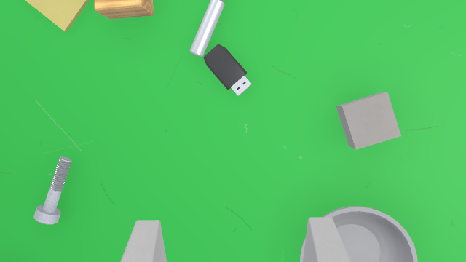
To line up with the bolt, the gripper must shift left.
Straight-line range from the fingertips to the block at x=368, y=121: 19.0 cm.
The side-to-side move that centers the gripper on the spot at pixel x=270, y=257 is 3.1 cm right.
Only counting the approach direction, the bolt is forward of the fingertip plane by 16.0 cm.
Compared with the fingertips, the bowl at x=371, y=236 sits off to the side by 10.7 cm right.
